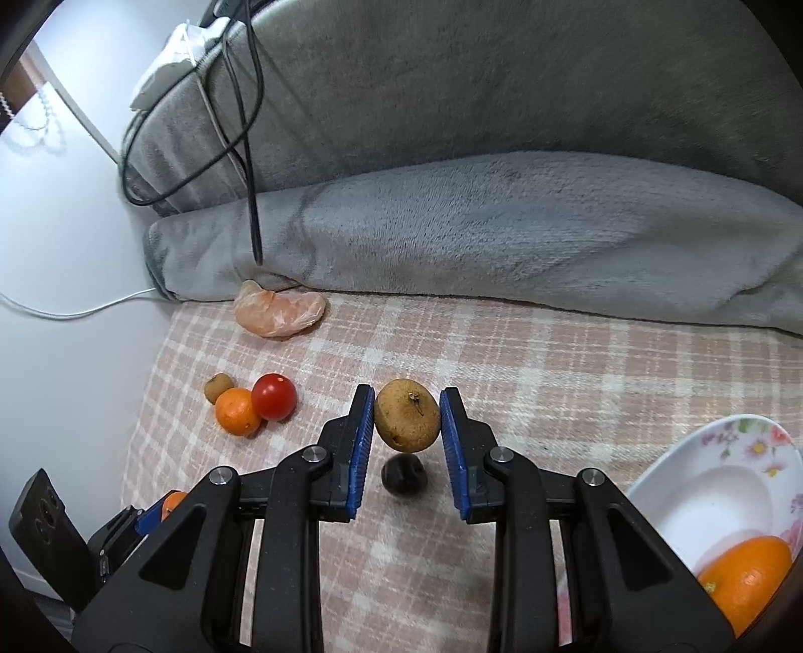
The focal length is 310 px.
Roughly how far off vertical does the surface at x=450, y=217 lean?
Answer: 55°
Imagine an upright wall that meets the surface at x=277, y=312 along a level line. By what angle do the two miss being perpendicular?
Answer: 12°
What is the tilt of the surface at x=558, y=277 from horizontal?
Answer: 64°
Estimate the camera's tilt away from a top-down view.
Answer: 33°
